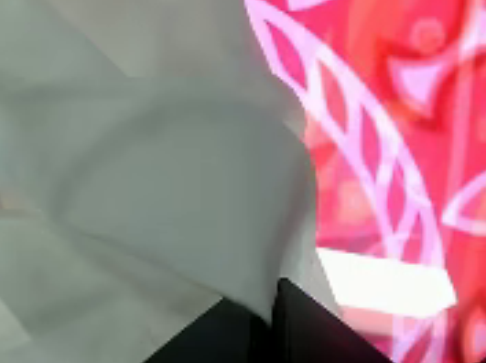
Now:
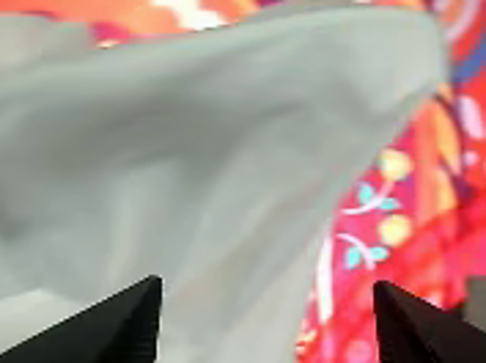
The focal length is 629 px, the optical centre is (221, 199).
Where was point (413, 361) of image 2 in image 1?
on the gripper
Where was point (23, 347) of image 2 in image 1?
on the gripper
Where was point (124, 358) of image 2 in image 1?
on the gripper
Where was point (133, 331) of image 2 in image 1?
on the gripper
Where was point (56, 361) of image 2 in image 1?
on the gripper
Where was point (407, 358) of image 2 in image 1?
on the gripper
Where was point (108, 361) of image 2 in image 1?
on the gripper
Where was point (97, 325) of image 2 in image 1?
on the gripper
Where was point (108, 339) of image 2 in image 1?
on the gripper
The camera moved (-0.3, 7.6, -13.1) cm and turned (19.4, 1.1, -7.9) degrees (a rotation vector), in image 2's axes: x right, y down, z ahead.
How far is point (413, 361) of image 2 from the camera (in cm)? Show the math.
Match in image 1: it moves with the camera, so can't triangulate
Estimated depth ≈ 13.8 cm
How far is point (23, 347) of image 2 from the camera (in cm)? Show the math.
Match in image 1: it moves with the camera, so can't triangulate
Estimated depth ≈ 11.8 cm
